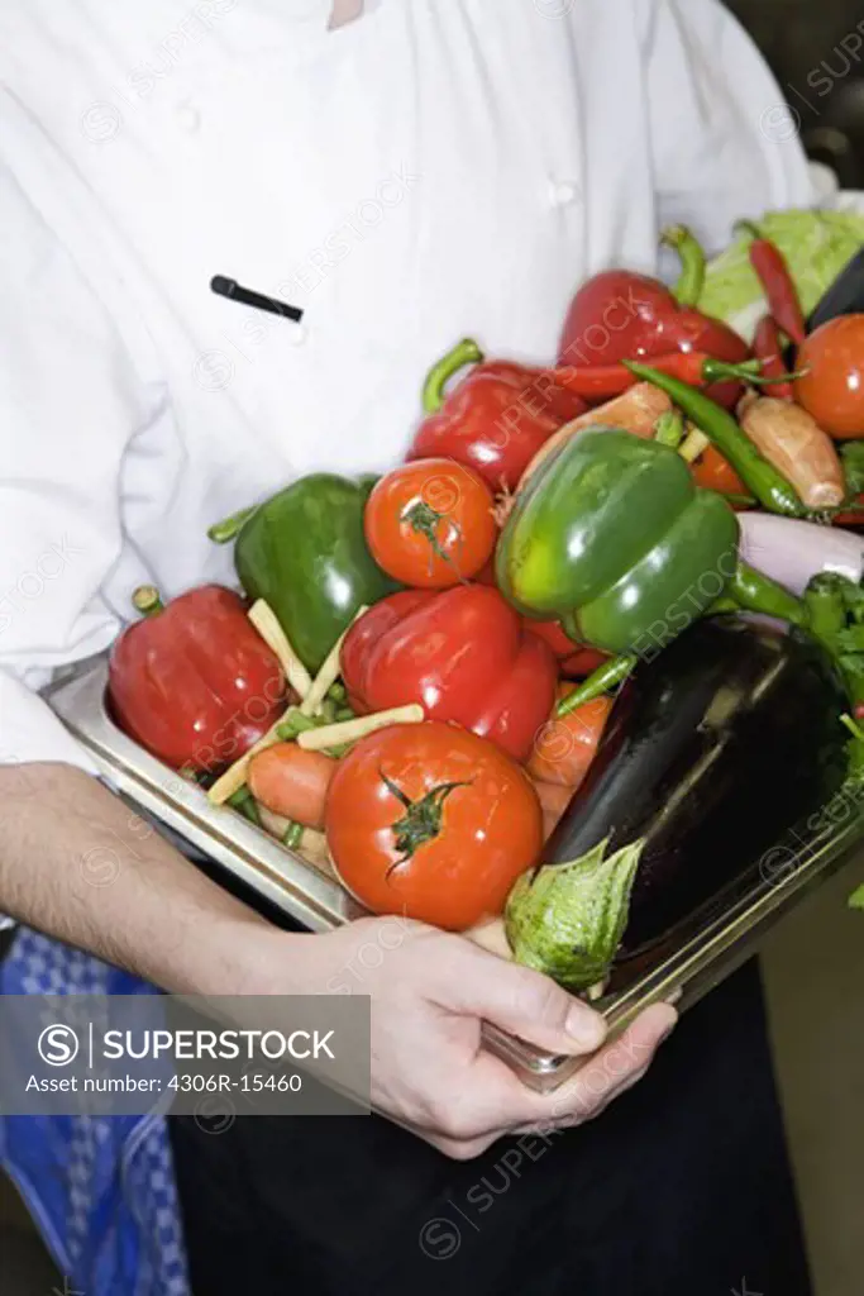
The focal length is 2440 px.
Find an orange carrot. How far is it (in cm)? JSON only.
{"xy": [609, 415], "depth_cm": 108.3}
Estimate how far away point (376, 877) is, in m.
0.960
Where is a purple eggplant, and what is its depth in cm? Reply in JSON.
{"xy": [683, 792], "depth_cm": 98.0}
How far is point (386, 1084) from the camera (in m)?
0.949
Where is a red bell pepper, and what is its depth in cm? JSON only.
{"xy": [453, 662], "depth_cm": 100.3}
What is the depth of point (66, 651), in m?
1.084
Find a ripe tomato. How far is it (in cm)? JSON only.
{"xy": [433, 824], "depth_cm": 95.5}
